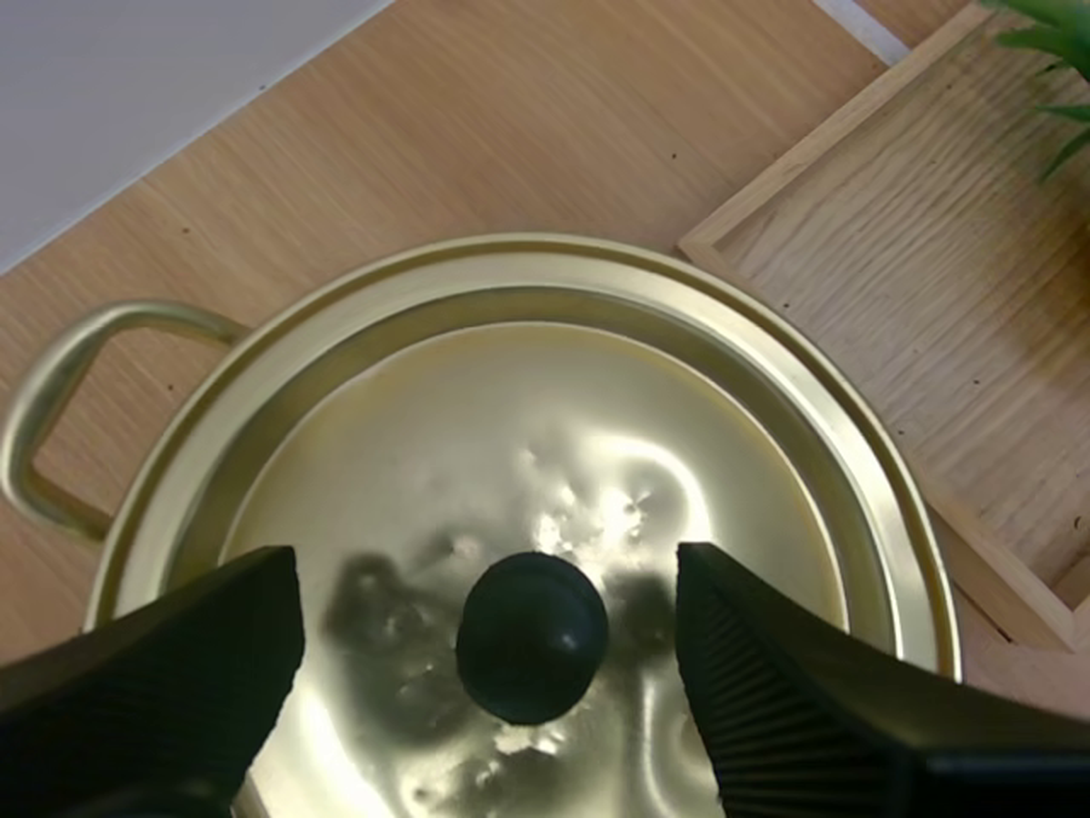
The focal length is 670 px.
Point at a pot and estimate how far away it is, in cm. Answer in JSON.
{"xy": [474, 401], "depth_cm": 14.5}
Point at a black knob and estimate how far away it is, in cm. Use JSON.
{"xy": [535, 626], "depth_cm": 10.4}
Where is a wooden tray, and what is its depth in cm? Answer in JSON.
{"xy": [906, 234], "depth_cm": 22.2}
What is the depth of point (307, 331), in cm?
14.2
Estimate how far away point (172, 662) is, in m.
0.079
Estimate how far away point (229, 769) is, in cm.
9.1
